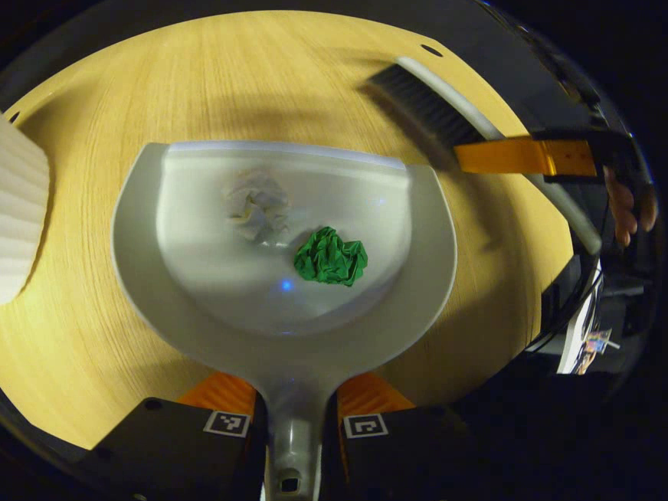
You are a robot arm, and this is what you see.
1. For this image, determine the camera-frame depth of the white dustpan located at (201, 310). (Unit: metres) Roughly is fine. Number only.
0.12
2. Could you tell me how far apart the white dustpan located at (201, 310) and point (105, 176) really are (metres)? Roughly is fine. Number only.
0.15
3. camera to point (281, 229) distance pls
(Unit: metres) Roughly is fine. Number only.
0.15
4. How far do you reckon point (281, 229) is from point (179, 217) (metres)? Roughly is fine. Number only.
0.07
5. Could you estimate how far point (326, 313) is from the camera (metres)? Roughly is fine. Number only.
0.14
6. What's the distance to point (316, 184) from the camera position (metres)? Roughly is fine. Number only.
0.15
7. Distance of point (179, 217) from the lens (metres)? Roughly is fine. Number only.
0.13
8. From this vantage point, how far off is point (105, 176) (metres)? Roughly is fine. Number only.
0.12
